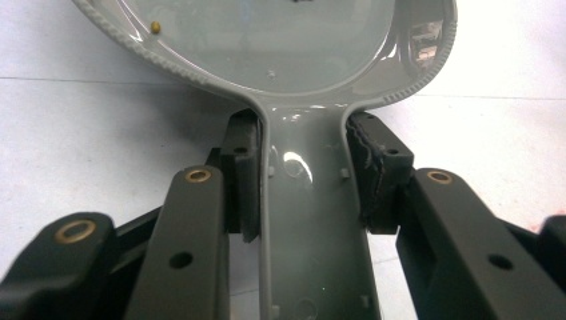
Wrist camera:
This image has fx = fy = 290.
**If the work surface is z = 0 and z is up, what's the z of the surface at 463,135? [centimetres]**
about 0.0 centimetres

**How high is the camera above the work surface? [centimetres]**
about 11.9 centimetres

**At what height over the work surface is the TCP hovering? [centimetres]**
about 2.8 centimetres

